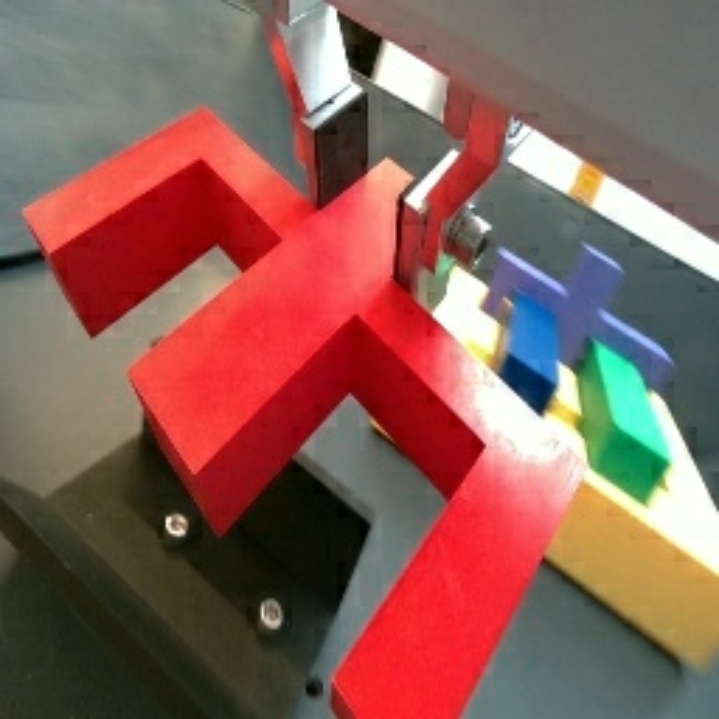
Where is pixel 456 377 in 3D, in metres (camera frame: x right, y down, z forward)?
(0.027, 0.004, 0.114)

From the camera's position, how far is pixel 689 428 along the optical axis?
0.499 metres

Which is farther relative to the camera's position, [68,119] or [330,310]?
[68,119]

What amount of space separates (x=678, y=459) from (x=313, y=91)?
1.199ft

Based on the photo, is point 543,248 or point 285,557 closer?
point 285,557

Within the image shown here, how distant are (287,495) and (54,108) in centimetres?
29.6

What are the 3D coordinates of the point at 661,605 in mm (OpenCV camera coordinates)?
(187, 112, 262)

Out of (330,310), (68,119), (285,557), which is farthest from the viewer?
(68,119)

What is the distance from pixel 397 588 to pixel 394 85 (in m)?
0.660

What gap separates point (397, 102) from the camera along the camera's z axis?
0.557 meters

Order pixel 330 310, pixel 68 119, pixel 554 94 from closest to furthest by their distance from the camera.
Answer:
1. pixel 554 94
2. pixel 330 310
3. pixel 68 119

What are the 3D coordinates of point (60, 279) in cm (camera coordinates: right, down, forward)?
(-9.1, -1.9, 13.6)

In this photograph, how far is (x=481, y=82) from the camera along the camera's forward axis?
72mm

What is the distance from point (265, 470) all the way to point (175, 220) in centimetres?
7.9

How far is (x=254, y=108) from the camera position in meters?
0.545

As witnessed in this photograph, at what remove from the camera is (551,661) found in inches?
9.17

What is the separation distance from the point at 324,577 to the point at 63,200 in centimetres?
14.8

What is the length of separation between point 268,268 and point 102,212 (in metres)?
0.058

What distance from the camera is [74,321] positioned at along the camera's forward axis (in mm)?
271

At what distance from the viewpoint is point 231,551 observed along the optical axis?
0.643 ft

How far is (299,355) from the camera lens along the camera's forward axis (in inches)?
4.48

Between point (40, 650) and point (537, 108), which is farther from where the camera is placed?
point (40, 650)

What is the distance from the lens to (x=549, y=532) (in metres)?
0.096
